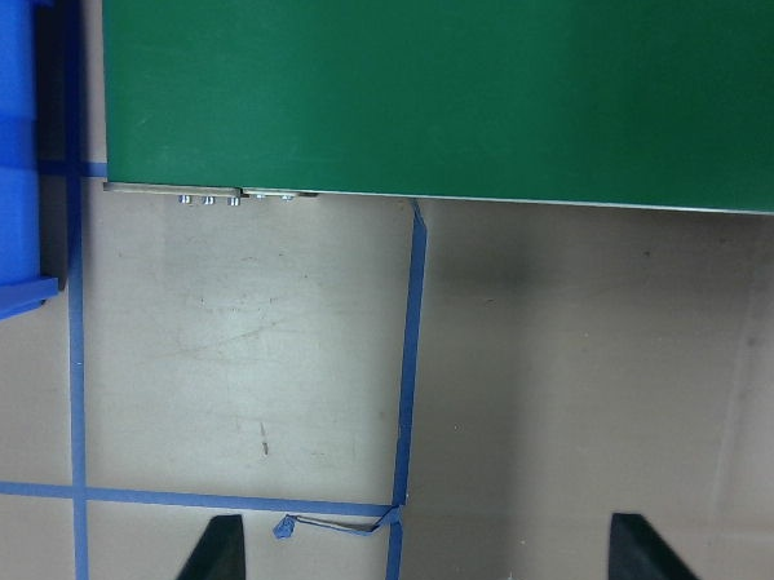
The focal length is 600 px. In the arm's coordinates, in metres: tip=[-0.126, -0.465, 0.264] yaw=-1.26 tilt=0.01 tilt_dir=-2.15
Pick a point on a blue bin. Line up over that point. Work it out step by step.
Blue bin: at (8, 286)
Spot straight below the gripper: (402, 343)
Gap right in the picture ≈ -0.243 m
Gap up in the picture ≈ 0.053 m
Picture right, in the arm's axes = (cos(yaw), sin(yaw)) = (cos(-1.26), sin(-1.26)) = (0.306, -0.952)
Picture up, in the arm's axes = (-sin(yaw), cos(yaw)) = (0.952, 0.306)
Move = gap right × picture right + gap up × picture up = -0.243 × (0.306, -0.952) + 0.053 × (0.952, 0.306) = (-0.024, 0.248) m
Goal = tip + move = (-0.126, -0.465) + (-0.024, 0.248) = (-0.150, -0.217) m
Distance to move = √((-0.024)² + 0.248²) = 0.249 m
Lined up before the move (within 0.02 m)? 0.249 ≥ 0.02, so no
